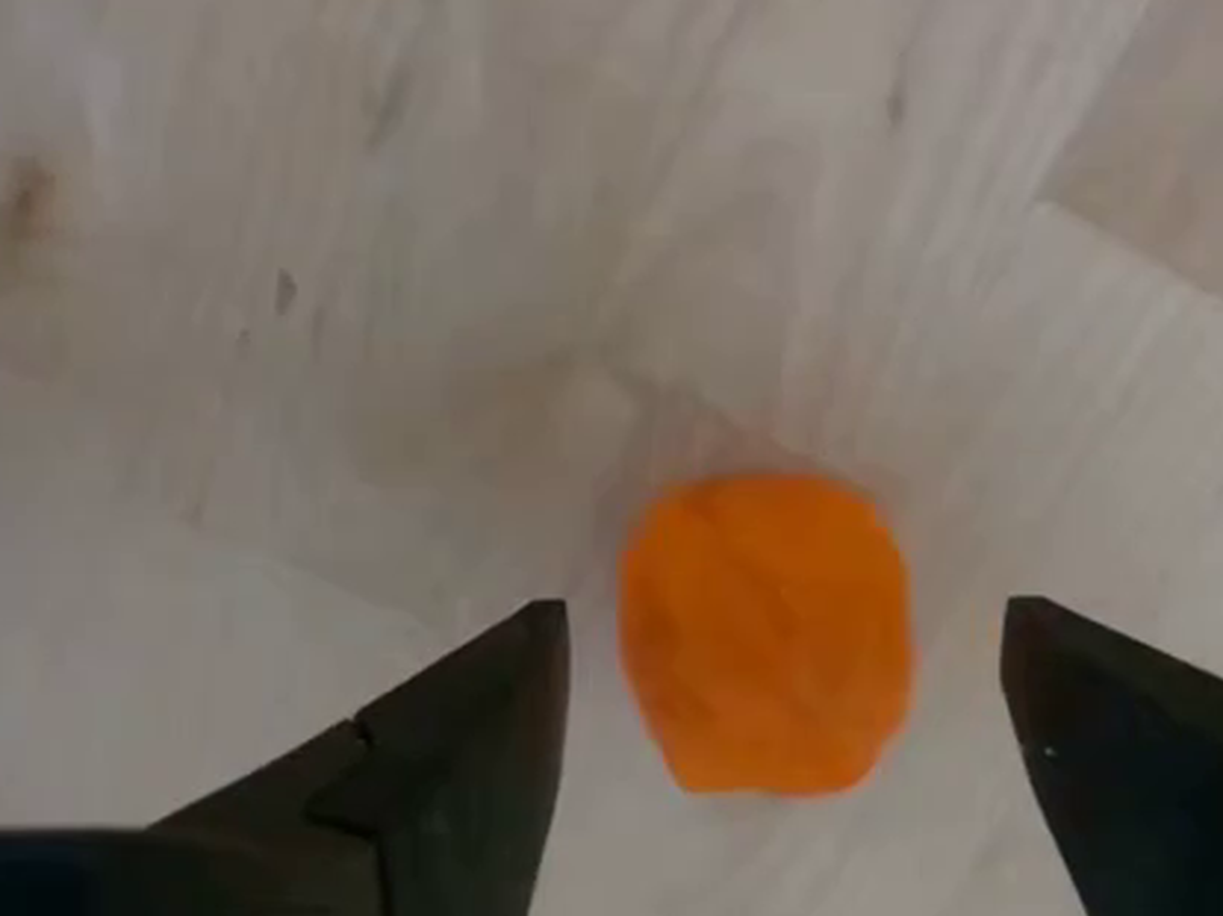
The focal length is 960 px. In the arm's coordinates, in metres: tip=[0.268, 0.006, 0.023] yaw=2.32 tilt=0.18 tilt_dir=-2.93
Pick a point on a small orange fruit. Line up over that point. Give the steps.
Small orange fruit: pixel (764, 631)
Going straight down, the gripper lands at: (776, 626)
Offset right in the image: about -0.002 m
Offset up in the image: about -0.001 m
Image right, in the arm's axes = (cos(yaw), sin(yaw)) = (cos(2.32), sin(2.32)) = (-0.681, 0.732)
Image up, in the arm's axes = (-sin(yaw), cos(yaw)) = (-0.732, -0.681)
Move = offset right * image right + offset up * image up = -0.002 * (-0.681, 0.732) + (-0.001) * (-0.732, -0.681) = (0.002, -0.001) m
Target = tip + move = (0.268, 0.006) + (0.002, -0.001) = (0.270, 0.005) m
Distance to move = sqrt(0.002^2 + (-0.001)^2) = 0.002 m
Lined up already (within 0.02 m)? 0.002 < 0.02, so yes
